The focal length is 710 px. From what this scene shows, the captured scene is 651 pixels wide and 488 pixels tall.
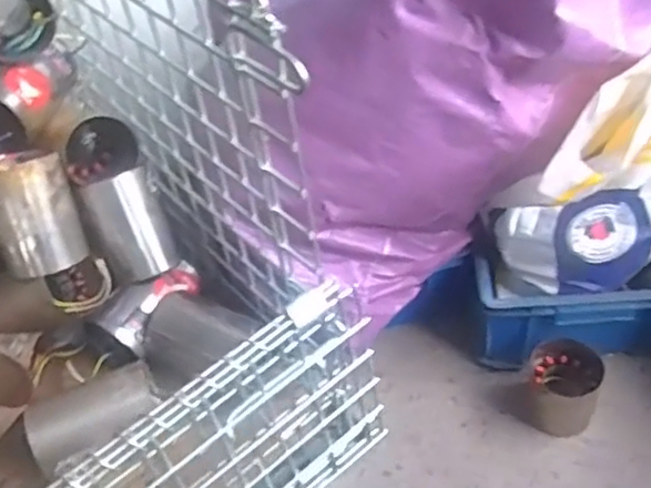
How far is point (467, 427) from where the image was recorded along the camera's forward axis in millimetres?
957

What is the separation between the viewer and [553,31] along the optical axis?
0.650m

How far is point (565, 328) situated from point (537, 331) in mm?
36

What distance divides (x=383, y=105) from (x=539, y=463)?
0.514 meters

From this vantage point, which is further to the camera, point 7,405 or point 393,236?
point 393,236

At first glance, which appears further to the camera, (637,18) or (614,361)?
(614,361)

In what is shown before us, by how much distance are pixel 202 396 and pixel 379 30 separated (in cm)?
38.1

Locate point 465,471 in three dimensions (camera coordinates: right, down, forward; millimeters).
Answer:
(181, 295, 914)

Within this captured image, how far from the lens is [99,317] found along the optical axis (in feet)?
2.857

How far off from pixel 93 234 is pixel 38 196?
90 millimetres

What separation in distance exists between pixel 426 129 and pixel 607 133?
26.0cm

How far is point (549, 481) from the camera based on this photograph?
2.943 feet

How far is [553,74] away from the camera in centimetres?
71.1

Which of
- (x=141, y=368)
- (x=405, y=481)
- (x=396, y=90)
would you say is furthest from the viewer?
(x=405, y=481)

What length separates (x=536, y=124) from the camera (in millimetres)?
764

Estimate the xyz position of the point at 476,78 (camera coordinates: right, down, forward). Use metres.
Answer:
(0.151, -0.166, 0.707)

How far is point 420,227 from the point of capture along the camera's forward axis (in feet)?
2.846

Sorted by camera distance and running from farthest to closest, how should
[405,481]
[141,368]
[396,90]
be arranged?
[405,481] → [141,368] → [396,90]

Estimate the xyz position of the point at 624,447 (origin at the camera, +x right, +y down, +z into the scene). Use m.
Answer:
(0.389, 0.265, 0.909)

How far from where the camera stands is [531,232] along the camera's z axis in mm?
893

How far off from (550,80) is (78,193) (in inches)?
21.89

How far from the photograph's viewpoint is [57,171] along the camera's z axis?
0.819 m

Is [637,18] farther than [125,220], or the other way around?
[125,220]
